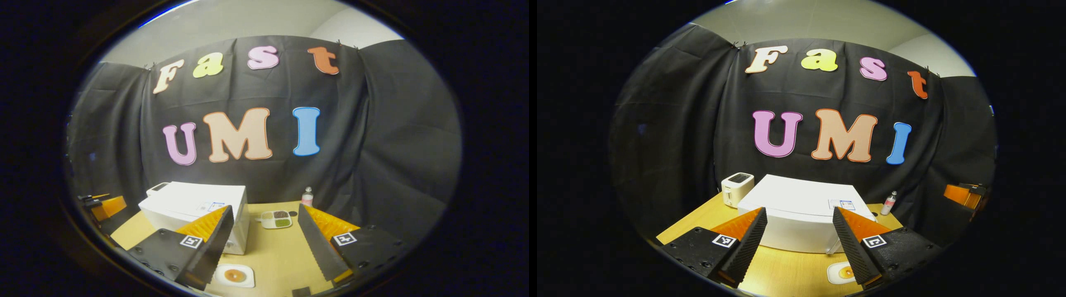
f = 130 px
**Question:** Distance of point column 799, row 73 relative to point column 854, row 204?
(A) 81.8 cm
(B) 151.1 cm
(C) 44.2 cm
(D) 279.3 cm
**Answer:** A

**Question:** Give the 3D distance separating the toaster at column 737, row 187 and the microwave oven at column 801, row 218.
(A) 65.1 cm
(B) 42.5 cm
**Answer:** B

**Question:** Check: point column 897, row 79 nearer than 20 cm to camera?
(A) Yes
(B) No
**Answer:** B

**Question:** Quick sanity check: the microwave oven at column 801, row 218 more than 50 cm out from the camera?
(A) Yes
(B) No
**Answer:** B

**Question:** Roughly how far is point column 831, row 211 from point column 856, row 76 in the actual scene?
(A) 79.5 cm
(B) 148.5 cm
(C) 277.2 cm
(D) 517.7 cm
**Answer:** A

